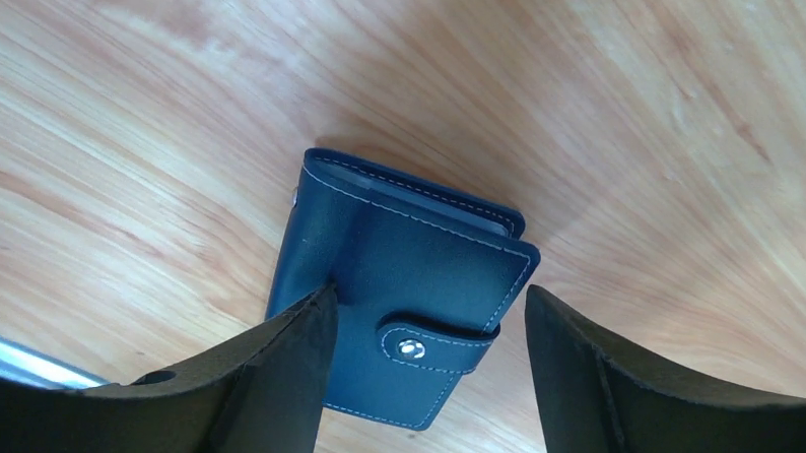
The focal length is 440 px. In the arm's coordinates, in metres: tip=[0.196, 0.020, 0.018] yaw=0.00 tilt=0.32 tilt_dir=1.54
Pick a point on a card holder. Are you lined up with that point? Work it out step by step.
Card holder: pixel (422, 255)
Going straight down, the gripper lands at: (431, 291)
Gap right in the picture ≈ -0.003 m
Gap up in the picture ≈ 0.019 m
Picture right, in the arm's axes = (cos(yaw), sin(yaw)) = (cos(0.00), sin(0.00)) = (1.000, 0.000)
Picture up, in the arm's axes = (-sin(yaw), cos(yaw)) = (0.000, 1.000)
Move = gap right × picture right + gap up × picture up = -0.003 × (1.000, 0.000) + 0.019 × (0.000, 1.000) = (-0.003, 0.019) m
Target = tip + move = (0.196, 0.020) + (-0.003, 0.019) = (0.193, 0.039) m
Distance to move = √((-0.003)² + 0.019²) = 0.019 m
Lined up (within 0.02 m)? 0.019 < 0.02, so yes
